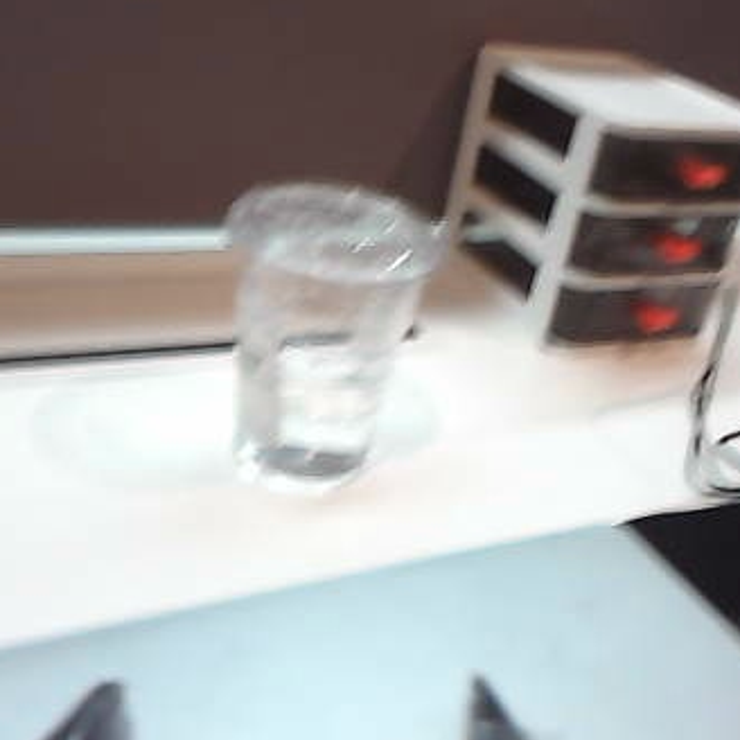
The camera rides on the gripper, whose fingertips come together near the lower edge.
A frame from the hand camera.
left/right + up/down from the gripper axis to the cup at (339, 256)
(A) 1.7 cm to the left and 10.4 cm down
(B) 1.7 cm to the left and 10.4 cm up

A

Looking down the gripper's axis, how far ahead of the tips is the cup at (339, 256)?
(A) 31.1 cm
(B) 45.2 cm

A

